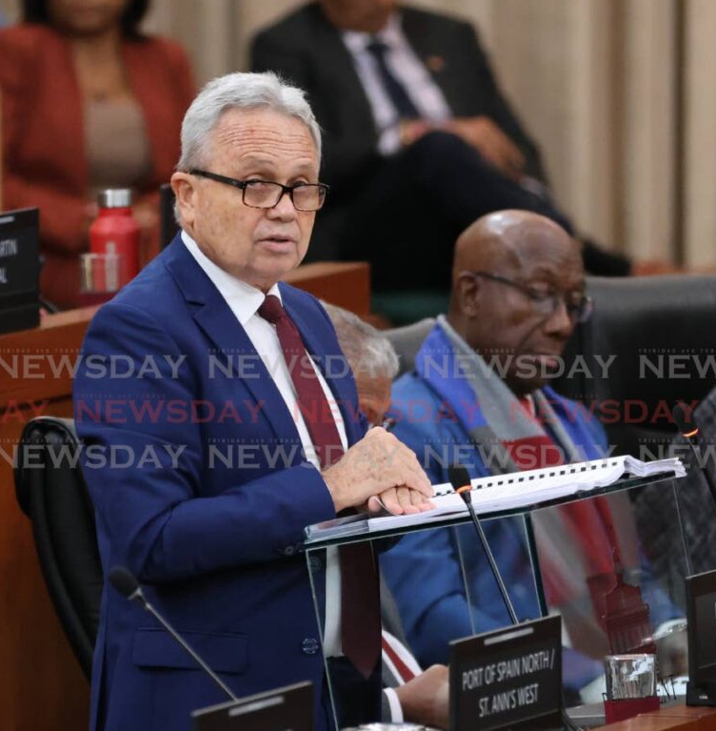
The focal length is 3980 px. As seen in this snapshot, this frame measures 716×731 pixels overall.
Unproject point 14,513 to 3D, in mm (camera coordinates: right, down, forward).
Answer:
(-492, 211, 5700)

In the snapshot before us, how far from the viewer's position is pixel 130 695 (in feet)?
13.9

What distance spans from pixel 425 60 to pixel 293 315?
17.8 feet

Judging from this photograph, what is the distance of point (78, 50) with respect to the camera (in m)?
9.09

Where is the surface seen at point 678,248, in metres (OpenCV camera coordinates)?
(0.93, -0.34, 11.51)

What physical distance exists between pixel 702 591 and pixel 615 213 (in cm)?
747

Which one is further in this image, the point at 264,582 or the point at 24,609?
the point at 24,609

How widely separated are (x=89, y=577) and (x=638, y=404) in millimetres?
2105

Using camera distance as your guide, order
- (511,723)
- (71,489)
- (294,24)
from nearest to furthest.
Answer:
(511,723), (71,489), (294,24)

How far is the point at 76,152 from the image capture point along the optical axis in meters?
8.96

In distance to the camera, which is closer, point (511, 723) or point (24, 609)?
point (511, 723)

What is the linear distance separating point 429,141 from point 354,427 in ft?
13.7

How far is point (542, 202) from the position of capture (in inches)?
352

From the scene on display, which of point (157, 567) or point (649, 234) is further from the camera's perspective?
point (649, 234)

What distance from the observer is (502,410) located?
5.84 metres

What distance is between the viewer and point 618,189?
11459 millimetres

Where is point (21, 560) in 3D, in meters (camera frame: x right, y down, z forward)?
(-0.48, 0.28, 5.72)

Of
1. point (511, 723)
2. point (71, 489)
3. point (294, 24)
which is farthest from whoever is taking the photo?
point (294, 24)

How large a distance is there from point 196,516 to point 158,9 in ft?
23.3

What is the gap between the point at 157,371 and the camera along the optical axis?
416 centimetres

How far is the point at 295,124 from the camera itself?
4.36 metres

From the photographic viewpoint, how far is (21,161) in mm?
9025

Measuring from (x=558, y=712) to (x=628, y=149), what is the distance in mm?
7528
